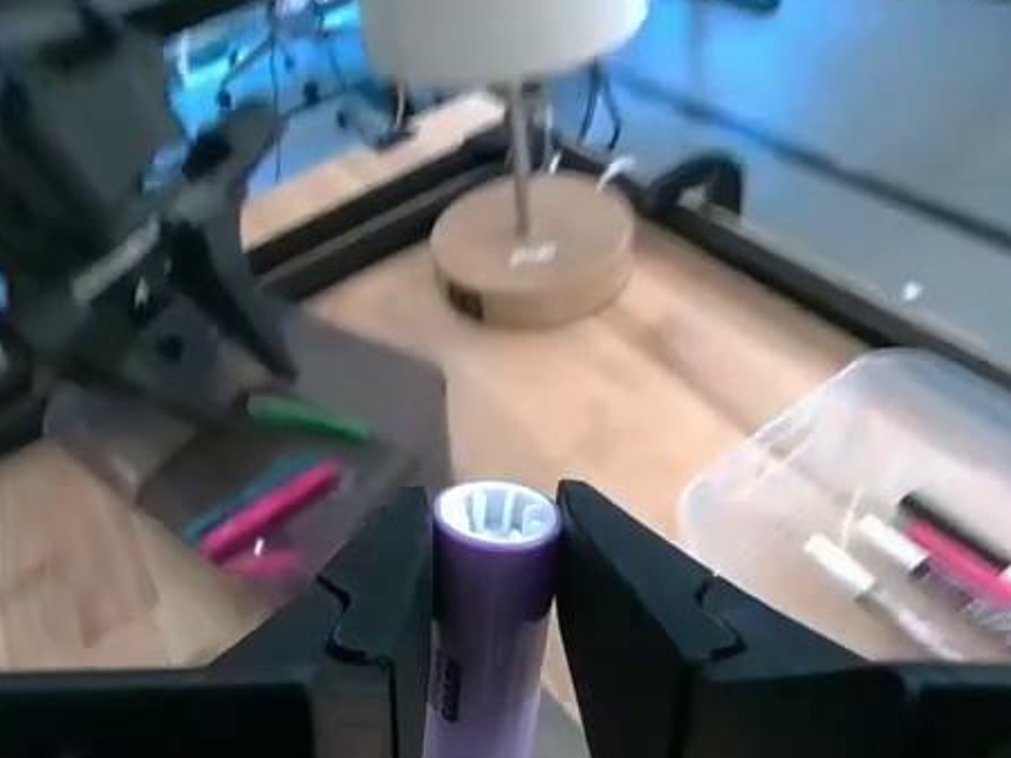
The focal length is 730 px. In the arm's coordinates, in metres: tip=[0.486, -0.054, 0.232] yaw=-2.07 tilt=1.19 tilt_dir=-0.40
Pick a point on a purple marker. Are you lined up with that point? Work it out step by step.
Purple marker: at (492, 572)
Spot straight below the gripper: (500, 513)
Offset right in the picture ≈ 0.000 m
Offset up in the picture ≈ -0.017 m
Picture right, in the arm's axes = (cos(yaw), sin(yaw)) = (cos(-2.07), sin(-2.07)) = (-0.479, -0.878)
Picture up, in the arm's axes = (-sin(yaw), cos(yaw)) = (0.878, -0.479)
Move = offset right × picture right + offset up × picture up = 0.000 × (-0.479, -0.878) + (-0.017) × (0.878, -0.479) = (-0.015, 0.008) m
Target = tip + move = (0.486, -0.054) + (-0.015, 0.008) = (0.471, -0.046) m
Distance to move = √((-0.015)² + 0.008²) = 0.017 m
Lined up (within 0.02 m)? 0.017 < 0.02, so yes
